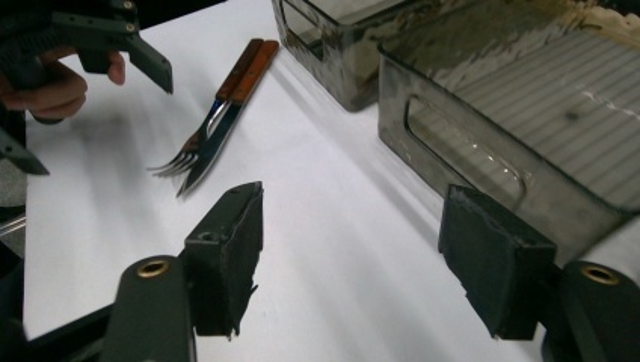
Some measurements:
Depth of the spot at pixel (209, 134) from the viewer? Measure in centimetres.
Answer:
28.0 centimetres.
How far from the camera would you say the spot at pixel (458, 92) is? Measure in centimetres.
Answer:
27.9 centimetres.
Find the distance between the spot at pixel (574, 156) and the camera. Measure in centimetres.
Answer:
22.5 centimetres.
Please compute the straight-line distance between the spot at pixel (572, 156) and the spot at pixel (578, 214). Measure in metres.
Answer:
0.121 metres.
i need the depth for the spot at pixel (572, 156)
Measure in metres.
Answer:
0.225 metres.
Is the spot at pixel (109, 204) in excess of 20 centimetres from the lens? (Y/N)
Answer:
Y.
